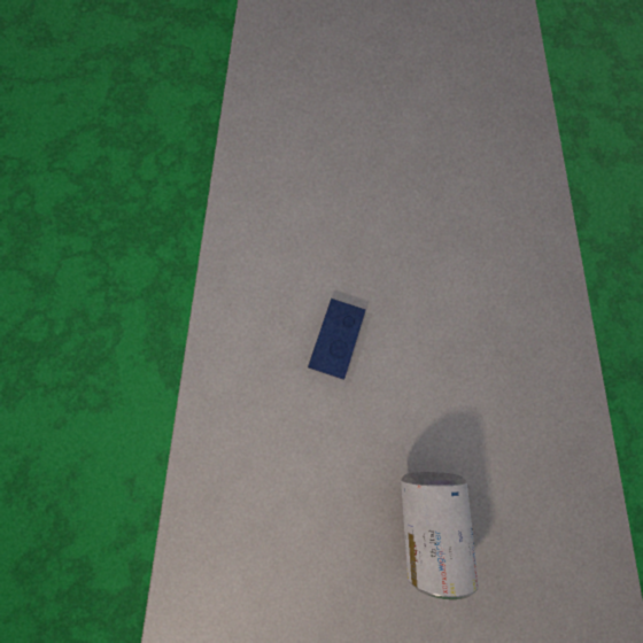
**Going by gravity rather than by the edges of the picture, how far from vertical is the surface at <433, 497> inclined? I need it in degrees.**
69

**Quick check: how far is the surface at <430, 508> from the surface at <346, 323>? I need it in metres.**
0.242

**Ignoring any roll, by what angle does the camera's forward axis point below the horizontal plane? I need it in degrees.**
74

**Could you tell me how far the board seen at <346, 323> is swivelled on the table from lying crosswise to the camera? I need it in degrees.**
72

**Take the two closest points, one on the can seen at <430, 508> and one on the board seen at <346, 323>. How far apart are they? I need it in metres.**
0.136

